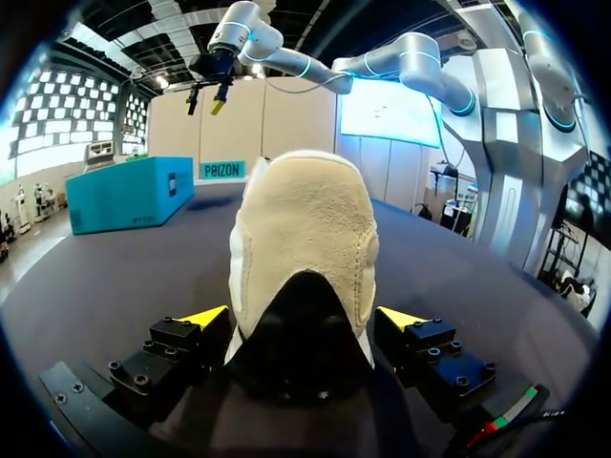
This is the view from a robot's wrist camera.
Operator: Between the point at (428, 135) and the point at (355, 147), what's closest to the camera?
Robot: point at (428, 135)
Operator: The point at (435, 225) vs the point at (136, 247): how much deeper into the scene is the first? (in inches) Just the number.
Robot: 7.7
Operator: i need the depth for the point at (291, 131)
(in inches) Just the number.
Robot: 79.8
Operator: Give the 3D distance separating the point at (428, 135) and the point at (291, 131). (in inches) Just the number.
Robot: 56.7
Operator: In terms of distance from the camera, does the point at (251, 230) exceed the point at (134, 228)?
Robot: No
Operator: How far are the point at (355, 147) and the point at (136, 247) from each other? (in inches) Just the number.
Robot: 90.5
